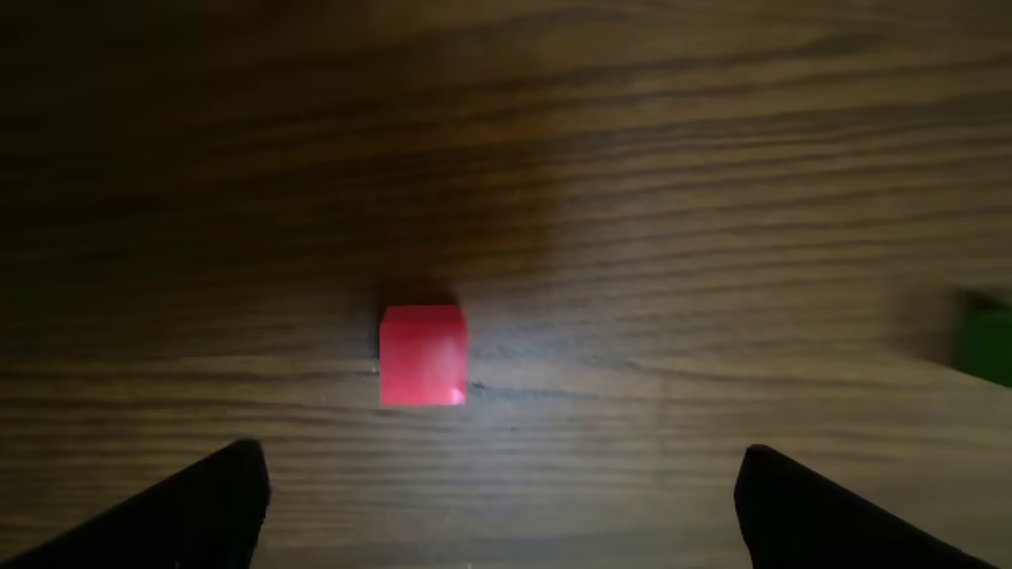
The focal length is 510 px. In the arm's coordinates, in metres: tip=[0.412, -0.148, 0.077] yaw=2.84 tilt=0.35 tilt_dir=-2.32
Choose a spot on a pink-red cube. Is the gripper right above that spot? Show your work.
Pink-red cube: at (424, 356)
Where the gripper would land: (469, 372)
Gap right in the image: about -0.013 m
Gap up in the image: about 0.005 m
Image right, in the arm's axes = (cos(yaw), sin(yaw)) = (cos(2.84), sin(2.84)) = (-0.955, 0.297)
Image up, in the arm's axes = (-sin(yaw), cos(yaw)) = (-0.297, -0.955)
Move = gap right * image right + gap up * image up = -0.013 * (-0.955, 0.297) + 0.005 * (-0.297, -0.955) = (0.011, -0.009) m
New position = tip + move = (0.412, -0.148) + (0.011, -0.009) = (0.423, -0.157) m
Distance to move = sqrt(0.011^2 + (-0.009)^2) = 0.014 m
Lined up (within 0.02 m)? 0.014 < 0.02, so yes
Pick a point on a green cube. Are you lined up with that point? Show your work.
Green cube: at (989, 335)
Where the gripper would land: (469, 372)
Gap right in the image: about 0.205 m
Gap up in the image: about 0.007 m
Image right, in the arm's axes = (cos(yaw), sin(yaw)) = (cos(2.84), sin(2.84)) = (-0.955, 0.297)
Image up, in the arm's axes = (-sin(yaw), cos(yaw)) = (-0.297, -0.955)
Move = gap right * image right + gap up * image up = 0.205 * (-0.955, 0.297) + 0.007 * (-0.297, -0.955) = (-0.198, 0.054) m
New position = tip + move = (0.412, -0.148) + (-0.198, 0.054) = (0.214, -0.094) m
Distance to move = sqrt((-0.198)^2 + 0.054^2) = 0.205 m
Lined up (within 0.02 m)? 0.205 >= 0.02, so no
